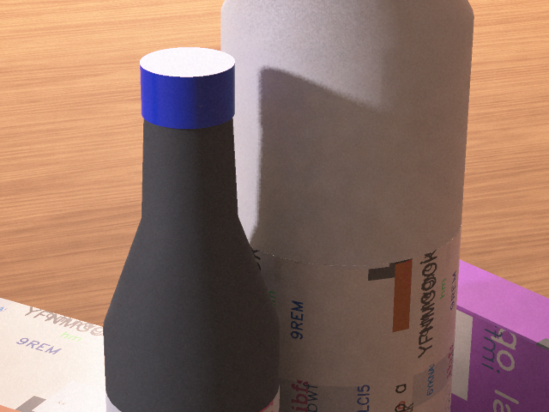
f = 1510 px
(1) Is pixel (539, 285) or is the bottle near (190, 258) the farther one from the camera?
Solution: Pixel (539, 285).
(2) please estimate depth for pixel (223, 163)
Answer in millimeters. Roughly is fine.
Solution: 481 mm.
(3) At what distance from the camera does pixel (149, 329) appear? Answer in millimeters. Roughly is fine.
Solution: 488 mm.
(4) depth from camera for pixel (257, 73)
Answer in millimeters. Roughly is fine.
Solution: 503 mm.
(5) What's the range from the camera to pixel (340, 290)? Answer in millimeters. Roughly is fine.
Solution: 521 mm.
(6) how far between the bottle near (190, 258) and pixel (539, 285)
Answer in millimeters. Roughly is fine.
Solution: 411 mm.
